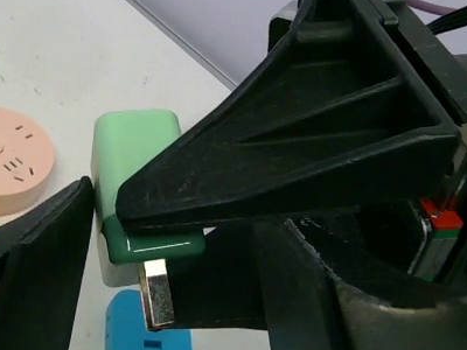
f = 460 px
[request] Which side of the photo is the plug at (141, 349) on, right or left?
[reply] Left
[request] If this photo were cut into a left photo and a right photo, which one, right or left, would the plug mostly fit into?
[reply] Left
